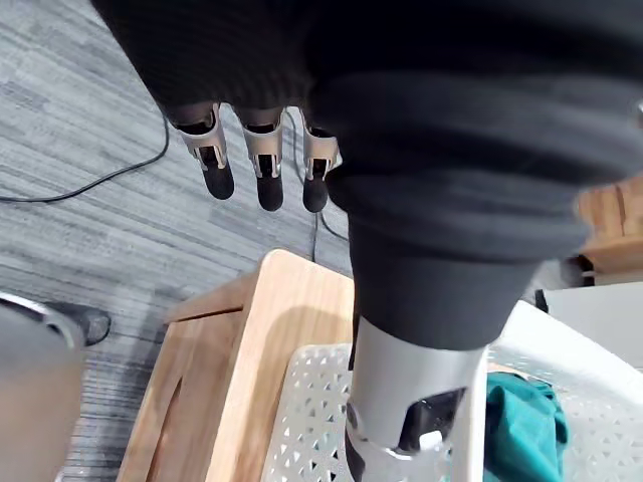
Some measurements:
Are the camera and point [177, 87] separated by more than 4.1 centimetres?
yes
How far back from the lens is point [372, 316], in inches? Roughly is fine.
approximately 3 inches
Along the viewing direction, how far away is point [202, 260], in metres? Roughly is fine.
approximately 0.64 metres
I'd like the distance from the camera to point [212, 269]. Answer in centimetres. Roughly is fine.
approximately 65 centimetres
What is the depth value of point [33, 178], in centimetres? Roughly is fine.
approximately 53 centimetres
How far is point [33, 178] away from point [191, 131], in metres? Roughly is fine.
approximately 0.63 metres
